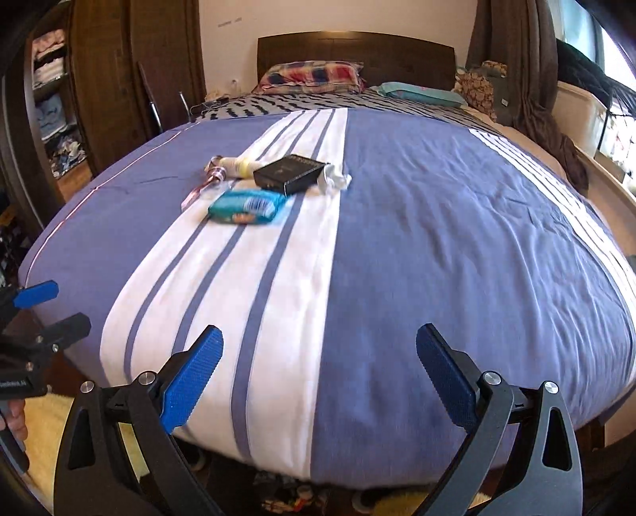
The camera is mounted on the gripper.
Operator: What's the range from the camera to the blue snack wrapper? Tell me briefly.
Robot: Looks like 243 mm.
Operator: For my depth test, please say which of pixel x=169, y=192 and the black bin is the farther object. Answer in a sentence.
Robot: I can't answer that: there isn't a black bin in the photo.
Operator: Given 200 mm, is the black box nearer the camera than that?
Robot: no
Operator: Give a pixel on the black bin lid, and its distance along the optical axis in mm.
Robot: No black bin lid in view, so I can't say.
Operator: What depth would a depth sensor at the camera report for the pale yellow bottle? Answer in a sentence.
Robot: The depth is 320 mm.
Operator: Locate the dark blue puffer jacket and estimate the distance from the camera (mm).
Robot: This image doesn't seem to have a dark blue puffer jacket in it.
